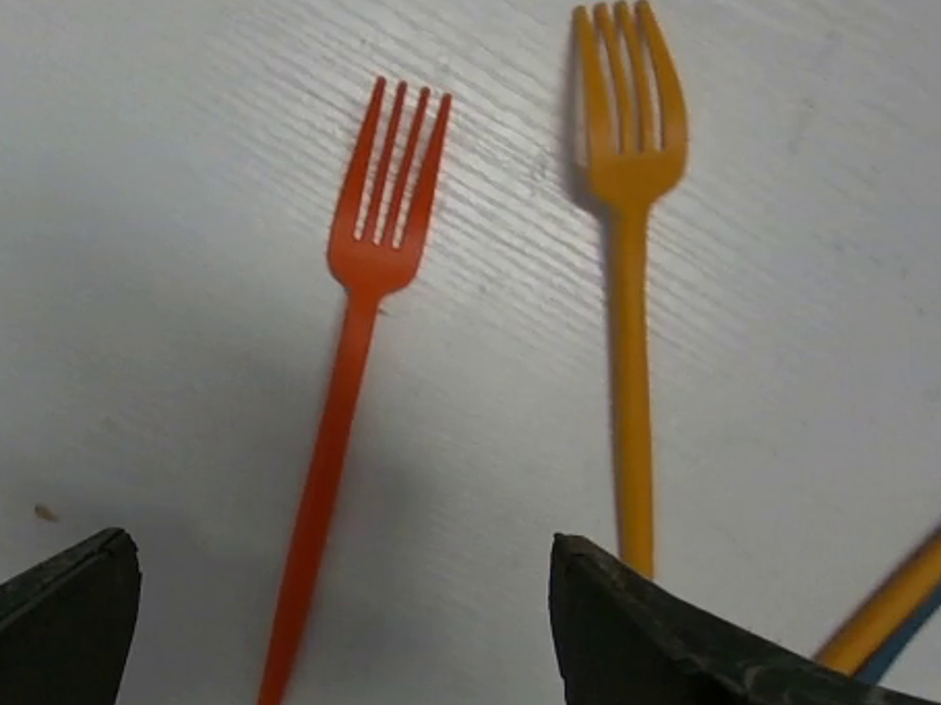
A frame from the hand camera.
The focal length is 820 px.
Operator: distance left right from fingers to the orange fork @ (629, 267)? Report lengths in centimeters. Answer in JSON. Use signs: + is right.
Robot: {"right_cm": 6.8}
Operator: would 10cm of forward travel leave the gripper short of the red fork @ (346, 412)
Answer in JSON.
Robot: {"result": false}
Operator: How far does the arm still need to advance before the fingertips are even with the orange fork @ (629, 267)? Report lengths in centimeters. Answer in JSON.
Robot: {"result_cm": 8.1}
